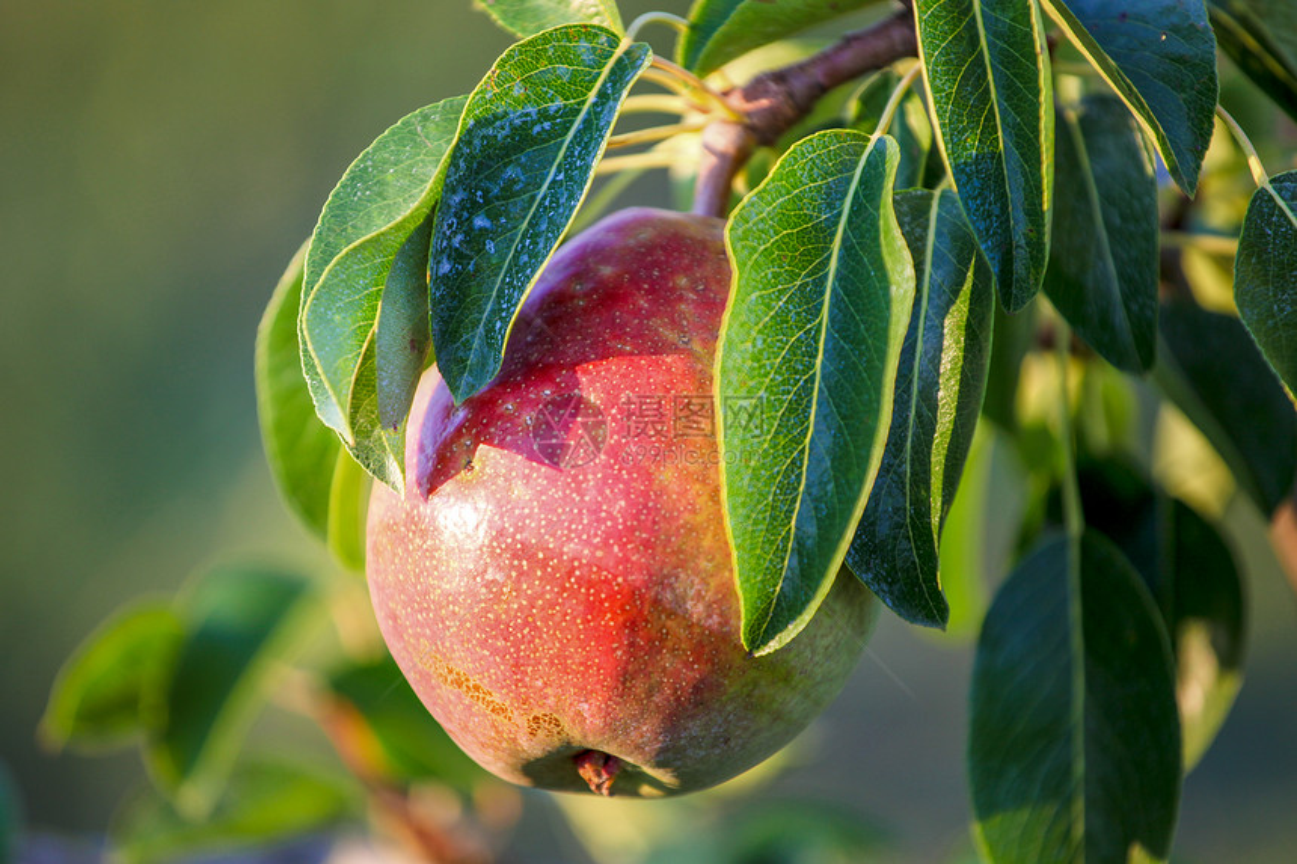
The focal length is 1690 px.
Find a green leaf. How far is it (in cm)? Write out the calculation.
Position in the image: (807, 370)
Edge pixels: (771, 650), (839, 130)
Apparent size = sqrt((839 - 771)**2 + (650 - 130)**2) = 524 px
Real size ~ 6.8 cm
Depth = focal length * real size / apparent size = 1690 * 6.8 / 524 = 21.9 cm
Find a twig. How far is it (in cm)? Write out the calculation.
Position in the image: (791, 101)
Edge pixels: (694, 190), (910, 9)
Apparent size = sqrt((910 - 694)**2 + (190 - 9)**2) = 282 px
Real size ~ 4.6 cm
Depth = focal length * real size / apparent size = 1690 * 4.6 / 282 = 27.6 cm
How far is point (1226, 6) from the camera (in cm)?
28.3
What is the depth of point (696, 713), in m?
0.24
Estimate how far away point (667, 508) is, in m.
0.23
